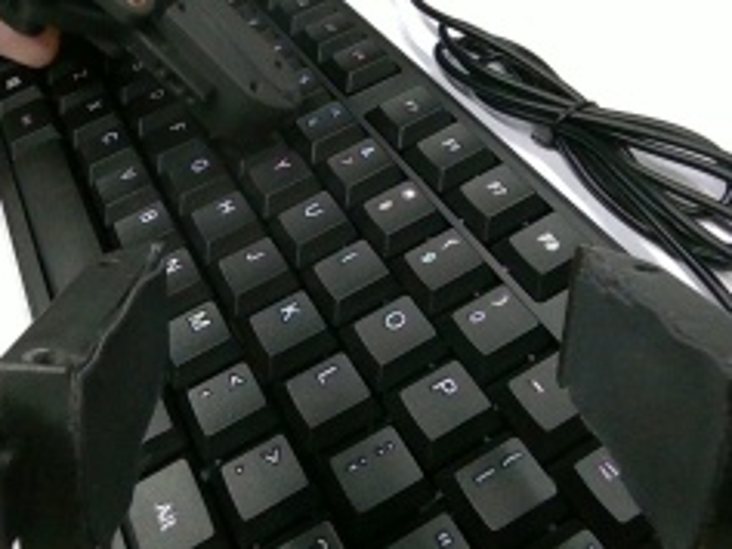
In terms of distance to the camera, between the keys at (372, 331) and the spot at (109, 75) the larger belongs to the spot at (109, 75).
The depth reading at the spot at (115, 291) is 7 centimetres.
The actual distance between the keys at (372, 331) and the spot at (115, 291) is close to 8 centimetres.
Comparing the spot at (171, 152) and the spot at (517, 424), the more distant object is the spot at (171, 152).
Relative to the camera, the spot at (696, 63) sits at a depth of 22 centimetres.
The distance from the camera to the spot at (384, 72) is 20 centimetres.
